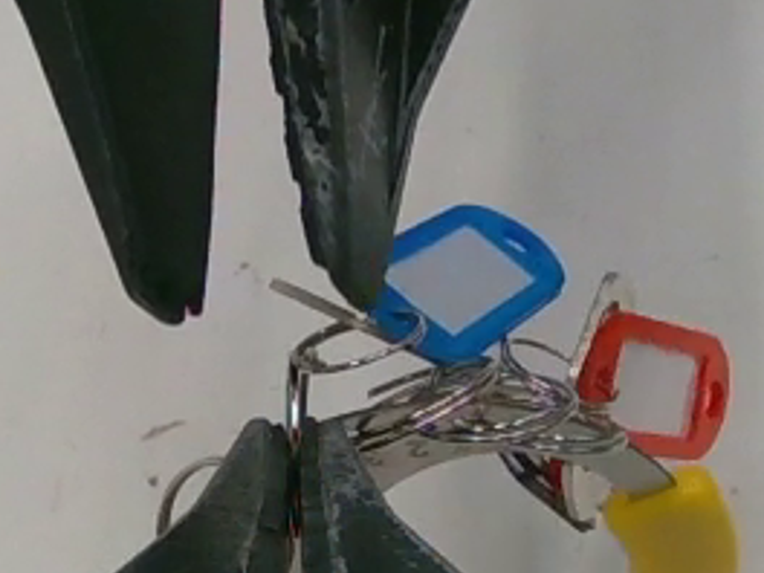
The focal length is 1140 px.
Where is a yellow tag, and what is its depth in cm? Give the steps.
Position in the image: (678, 536)
Endpoints: (628, 559), (735, 554)
Size in pixels = √((735 - 628)² + (559 - 554)²) = 107 px
Physical size ≈ 1.6 cm
Distance from the camera = focal length · physical size / size in pixels = 1140 · 1.6 / 107 = 17.0 cm
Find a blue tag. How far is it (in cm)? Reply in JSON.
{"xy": [470, 270], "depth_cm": 15.8}
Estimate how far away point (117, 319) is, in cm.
37.4
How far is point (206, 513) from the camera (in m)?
0.11
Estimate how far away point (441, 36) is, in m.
0.15
